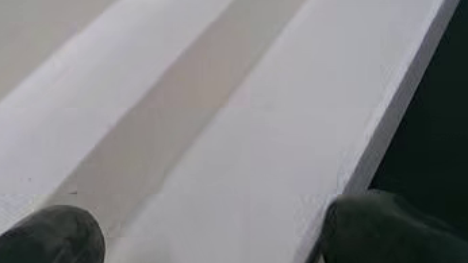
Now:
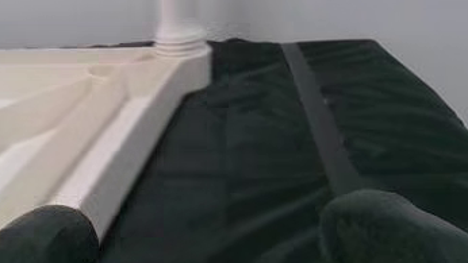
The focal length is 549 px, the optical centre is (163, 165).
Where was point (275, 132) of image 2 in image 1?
out of view
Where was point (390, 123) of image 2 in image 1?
out of view
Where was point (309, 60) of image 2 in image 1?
out of view
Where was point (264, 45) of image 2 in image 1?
out of view
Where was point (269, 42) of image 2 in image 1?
out of view
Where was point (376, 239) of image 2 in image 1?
on the gripper
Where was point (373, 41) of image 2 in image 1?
out of view
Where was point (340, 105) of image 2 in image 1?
out of view
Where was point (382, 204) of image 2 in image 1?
on the gripper
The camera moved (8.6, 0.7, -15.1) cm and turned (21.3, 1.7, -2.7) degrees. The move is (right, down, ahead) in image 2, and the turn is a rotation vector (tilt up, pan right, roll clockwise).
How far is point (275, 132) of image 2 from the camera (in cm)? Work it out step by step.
Match in image 1: out of view, so can't triangulate
Depth ≈ 38.9 cm
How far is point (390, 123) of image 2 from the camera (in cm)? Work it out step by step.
Match in image 1: out of view, so can't triangulate
Depth ≈ 38.4 cm
